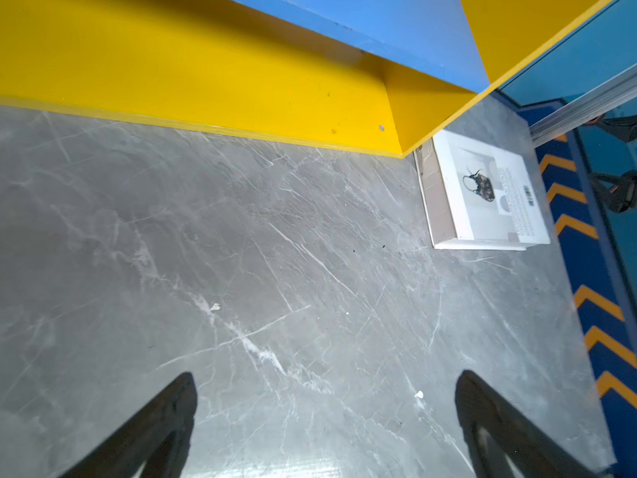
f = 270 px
Is the distance from the camera to the point at (400,45) greater than the distance to the point at (594,218)? Reply YES or NO.
NO

Farther one, the point at (586,295) or the point at (242,262)? Answer in a sentence.
Looking at the point at (586,295) and the point at (242,262), the one further back is the point at (586,295).

What's the distance to the point at (632,415) from the camera position? Use millimetres. A rough figure will do. Answer in a sentence.
The point at (632,415) sits 489 mm from the camera.

Guess how far the point at (607,341) is from the lens. Use millimetres. A rough figure will do. Answer in a sentence.
The distance between the lens and the point at (607,341) is 536 mm.

How far away does the point at (246,102) sit from the point where this was shot? Use millimetres. A rough figure will do. Answer in a sentence.
The distance from the camera to the point at (246,102) is 293 mm.

In three-dimensional space, how far apart are the point at (594,218) and the point at (607,341)? Use millimetres. A rough figure will do. Reply in plain English.
Straight-line distance, the point at (594,218) to the point at (607,341): 249 mm.

Tell me the distance between the point at (400,45) and the point at (242,262). Use millimetres. A rough figure will do. Answer in a sentence.
The point at (242,262) lies at a distance from the point at (400,45) of about 226 mm.

Distance between the point at (632,415) and the point at (246,102) please
Use millimetres. A rough figure will do. Answer in a sentence.
As the crow flies, the point at (632,415) to the point at (246,102) is 829 mm.

